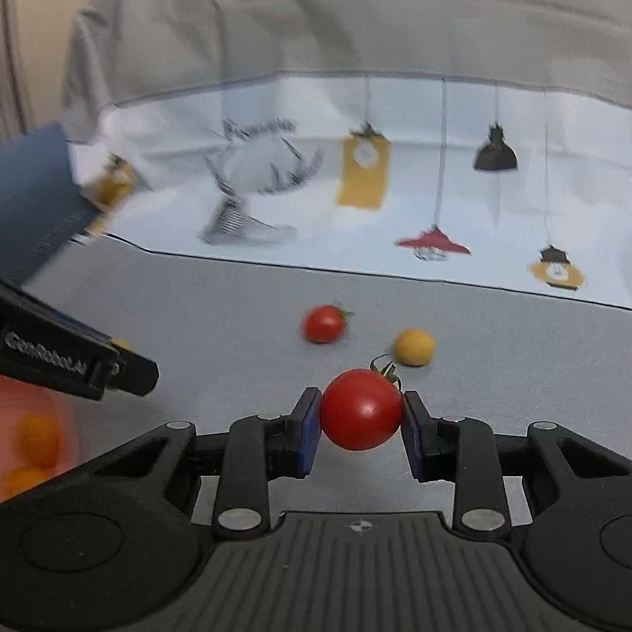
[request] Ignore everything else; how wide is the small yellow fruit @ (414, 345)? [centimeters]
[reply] 3.0 cm.
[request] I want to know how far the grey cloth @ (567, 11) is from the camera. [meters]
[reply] 0.404 m.
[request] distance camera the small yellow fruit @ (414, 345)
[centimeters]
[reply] 30.2 cm.
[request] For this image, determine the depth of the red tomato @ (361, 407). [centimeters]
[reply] 12.9 cm.
